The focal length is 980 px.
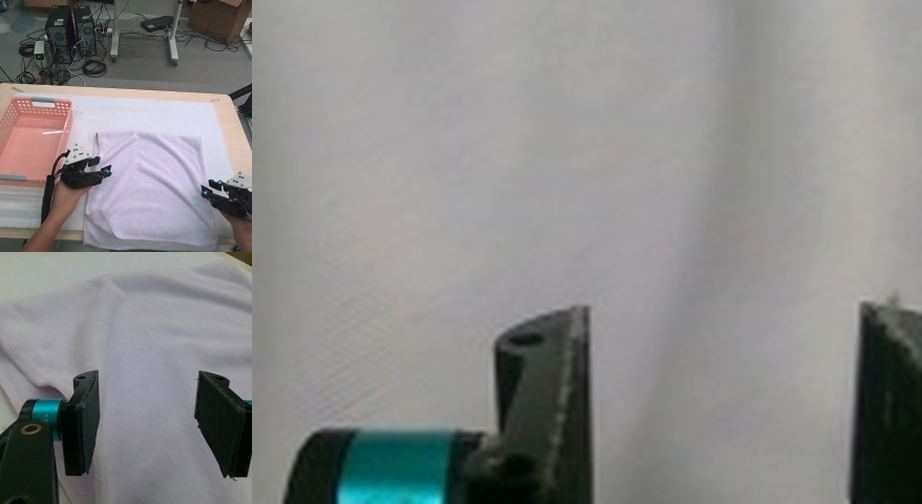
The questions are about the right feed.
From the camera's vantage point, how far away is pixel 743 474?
14.6 cm

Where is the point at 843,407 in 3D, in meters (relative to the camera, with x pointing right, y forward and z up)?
(0.041, 0.152, -0.025)

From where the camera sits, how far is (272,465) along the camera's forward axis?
0.153 m

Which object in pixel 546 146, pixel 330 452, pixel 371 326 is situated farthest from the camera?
pixel 546 146

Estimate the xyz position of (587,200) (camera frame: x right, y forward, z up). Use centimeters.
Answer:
(0.0, 18.5, 0.9)

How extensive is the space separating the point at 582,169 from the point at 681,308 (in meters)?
0.039

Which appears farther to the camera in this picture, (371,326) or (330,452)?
(371,326)

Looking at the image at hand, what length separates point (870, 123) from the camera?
19.3 centimetres

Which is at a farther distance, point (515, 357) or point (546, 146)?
point (546, 146)

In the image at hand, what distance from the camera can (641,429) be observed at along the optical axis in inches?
5.99

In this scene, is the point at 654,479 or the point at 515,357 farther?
the point at 654,479

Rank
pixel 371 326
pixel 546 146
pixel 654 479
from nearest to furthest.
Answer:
pixel 654 479 < pixel 371 326 < pixel 546 146

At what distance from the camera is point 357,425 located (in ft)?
0.514

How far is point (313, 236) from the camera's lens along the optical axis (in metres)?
0.184

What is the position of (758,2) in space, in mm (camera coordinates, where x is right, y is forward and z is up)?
(38, 220, 54)

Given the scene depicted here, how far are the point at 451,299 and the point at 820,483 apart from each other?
0.071m

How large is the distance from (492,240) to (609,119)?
3.8 centimetres

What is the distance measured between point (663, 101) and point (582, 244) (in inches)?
1.60

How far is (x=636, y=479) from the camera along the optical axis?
5.77 inches

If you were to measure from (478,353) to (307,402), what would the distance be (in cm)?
2.9

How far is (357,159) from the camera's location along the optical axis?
0.197 meters

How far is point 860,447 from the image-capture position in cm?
10.4

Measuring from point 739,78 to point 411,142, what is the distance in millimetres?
68
